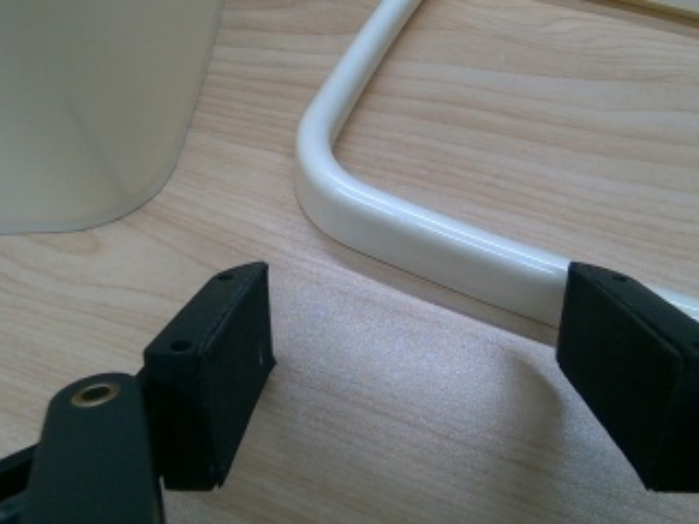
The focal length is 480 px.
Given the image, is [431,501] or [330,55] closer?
[431,501]

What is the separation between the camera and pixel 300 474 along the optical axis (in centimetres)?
9.9

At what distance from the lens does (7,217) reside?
127mm

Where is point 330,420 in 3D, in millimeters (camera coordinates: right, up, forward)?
(-4, -35, 104)

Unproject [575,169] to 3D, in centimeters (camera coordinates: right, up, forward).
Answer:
(7.0, 2.9, 14.3)

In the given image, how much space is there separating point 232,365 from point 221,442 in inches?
0.44

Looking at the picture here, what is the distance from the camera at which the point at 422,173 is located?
142mm

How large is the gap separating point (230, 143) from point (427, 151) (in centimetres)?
6.1

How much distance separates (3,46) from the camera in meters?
0.093

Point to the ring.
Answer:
(435,247)

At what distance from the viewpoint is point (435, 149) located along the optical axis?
0.484ft

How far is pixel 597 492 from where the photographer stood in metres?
0.095

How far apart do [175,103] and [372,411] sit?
0.352ft

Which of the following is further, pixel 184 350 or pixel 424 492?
pixel 424 492

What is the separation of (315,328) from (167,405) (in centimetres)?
5.3

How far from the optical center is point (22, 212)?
0.126 metres

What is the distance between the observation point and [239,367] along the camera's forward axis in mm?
77

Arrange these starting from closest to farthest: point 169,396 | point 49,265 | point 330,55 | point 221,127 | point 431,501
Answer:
point 169,396 < point 431,501 < point 49,265 < point 221,127 < point 330,55
